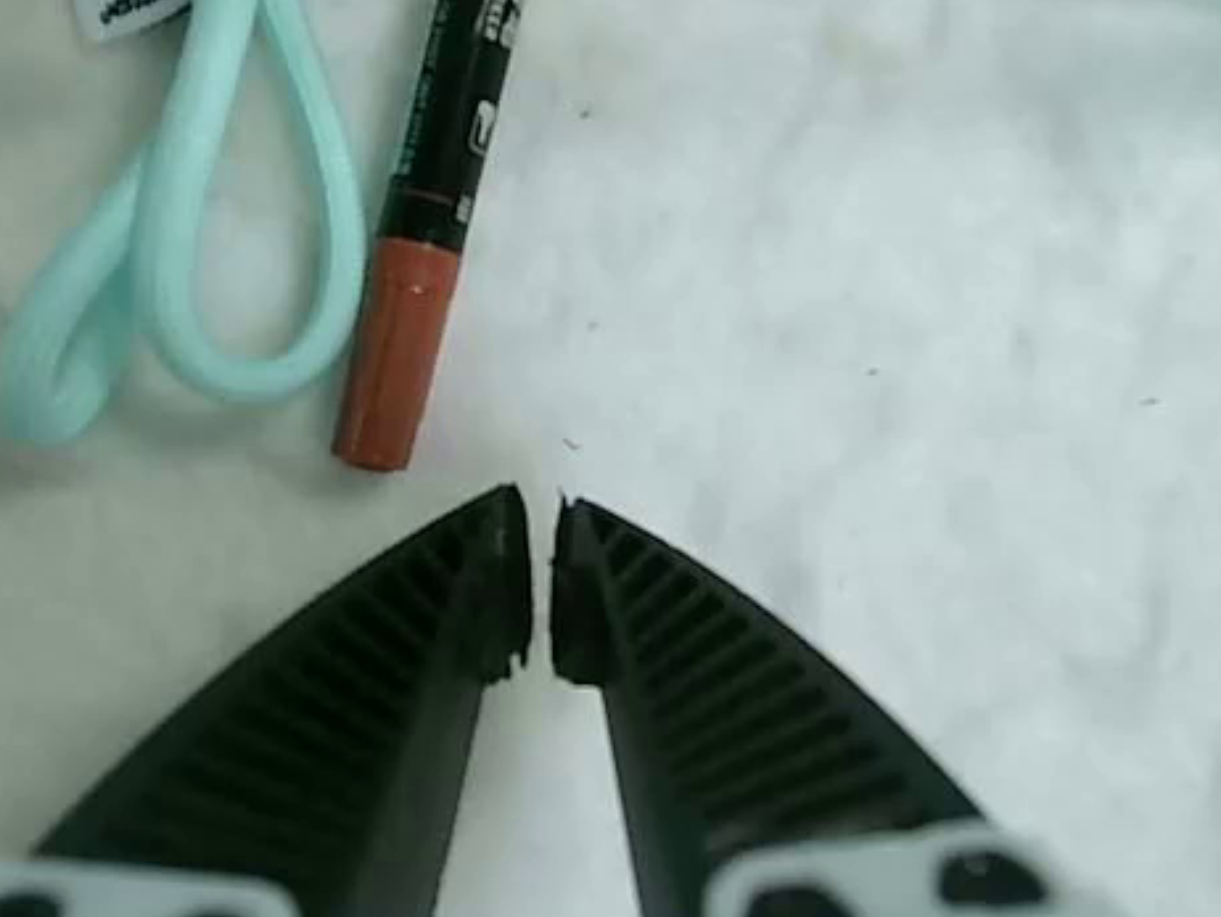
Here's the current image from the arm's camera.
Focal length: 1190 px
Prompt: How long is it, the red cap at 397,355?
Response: ~29 mm

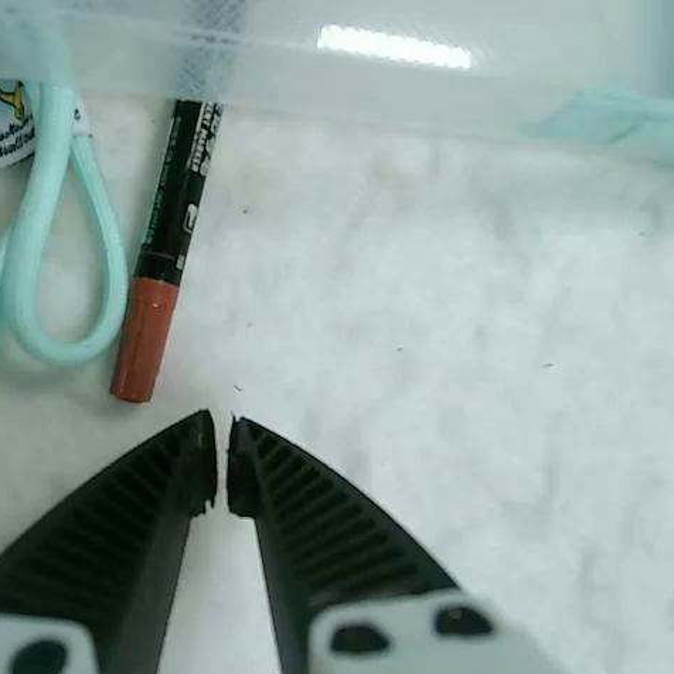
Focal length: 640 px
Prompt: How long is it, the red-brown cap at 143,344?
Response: ~29 mm

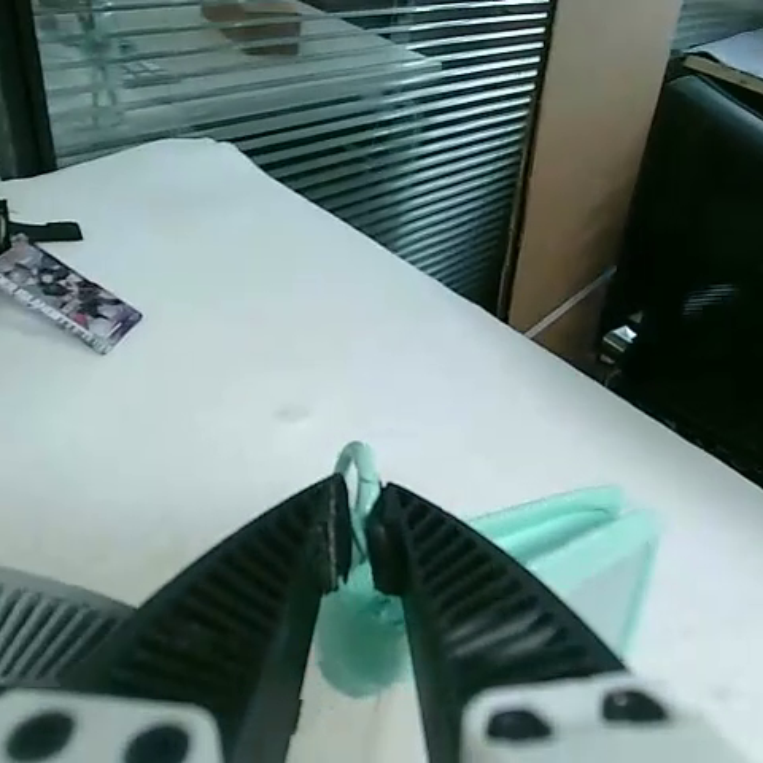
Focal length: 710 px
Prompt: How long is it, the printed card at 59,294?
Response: ~103 mm

